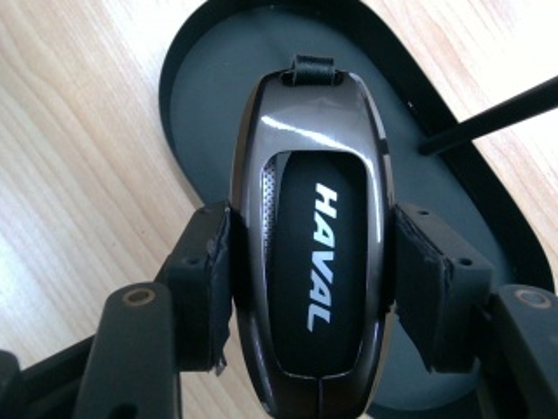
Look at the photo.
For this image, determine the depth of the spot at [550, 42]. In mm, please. about 273 mm
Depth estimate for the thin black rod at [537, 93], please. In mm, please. about 151 mm
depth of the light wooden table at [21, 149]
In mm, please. about 229 mm
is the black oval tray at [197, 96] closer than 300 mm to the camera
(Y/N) Y
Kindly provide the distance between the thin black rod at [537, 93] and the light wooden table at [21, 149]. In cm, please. about 27.2 cm
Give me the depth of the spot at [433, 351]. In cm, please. about 7.3 cm
